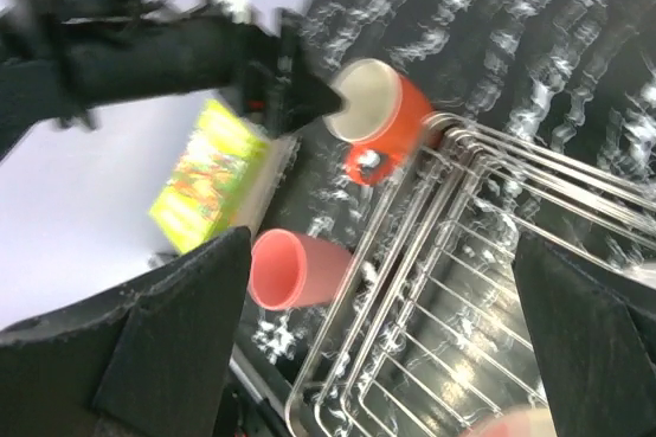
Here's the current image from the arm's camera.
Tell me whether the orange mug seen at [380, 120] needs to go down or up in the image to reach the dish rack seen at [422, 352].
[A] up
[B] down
B
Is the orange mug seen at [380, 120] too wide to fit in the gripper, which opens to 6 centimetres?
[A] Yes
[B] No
A
